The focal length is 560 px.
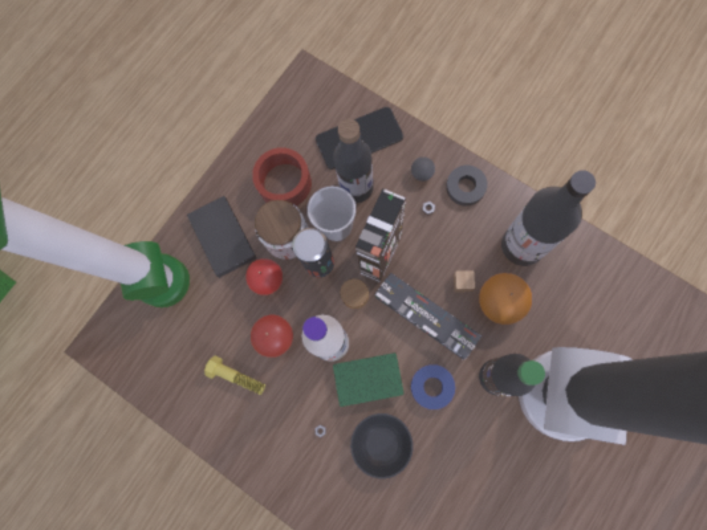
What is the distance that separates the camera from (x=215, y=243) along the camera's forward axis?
972 mm

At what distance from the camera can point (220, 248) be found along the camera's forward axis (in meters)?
0.969

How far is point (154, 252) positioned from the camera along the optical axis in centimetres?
88.0

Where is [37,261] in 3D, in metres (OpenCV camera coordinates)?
(-1.014, -0.010, 1.803)

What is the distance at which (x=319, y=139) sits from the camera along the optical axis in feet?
3.343

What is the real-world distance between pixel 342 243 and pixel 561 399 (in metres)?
0.439

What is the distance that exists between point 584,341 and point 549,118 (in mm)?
1111

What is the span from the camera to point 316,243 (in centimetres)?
84.5

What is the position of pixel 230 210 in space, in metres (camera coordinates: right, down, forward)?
(-0.218, -0.097, 0.984)

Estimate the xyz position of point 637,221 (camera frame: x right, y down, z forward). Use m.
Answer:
(0.887, -0.135, 1.722)

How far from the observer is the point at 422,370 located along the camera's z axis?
907mm

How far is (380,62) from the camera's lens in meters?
1.893

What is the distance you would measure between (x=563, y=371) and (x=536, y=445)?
7.24 inches

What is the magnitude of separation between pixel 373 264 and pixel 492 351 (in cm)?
26.3

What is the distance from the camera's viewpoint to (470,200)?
0.966 meters

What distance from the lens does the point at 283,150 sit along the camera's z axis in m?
0.975

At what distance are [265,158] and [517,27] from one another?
1.324 m

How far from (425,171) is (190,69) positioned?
129.0 centimetres
